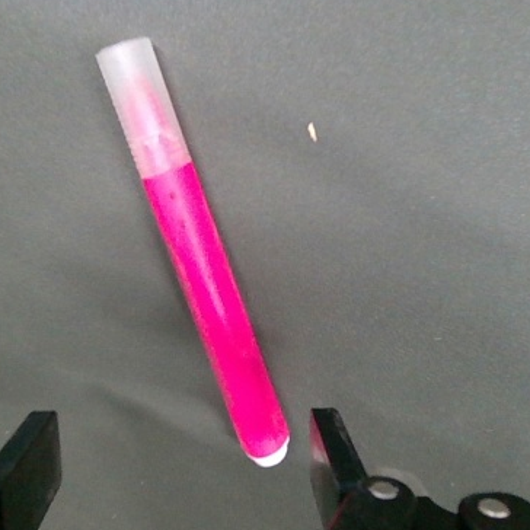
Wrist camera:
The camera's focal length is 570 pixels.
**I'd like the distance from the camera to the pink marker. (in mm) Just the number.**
157

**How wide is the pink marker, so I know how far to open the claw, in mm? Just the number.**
15

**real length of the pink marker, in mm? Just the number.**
132

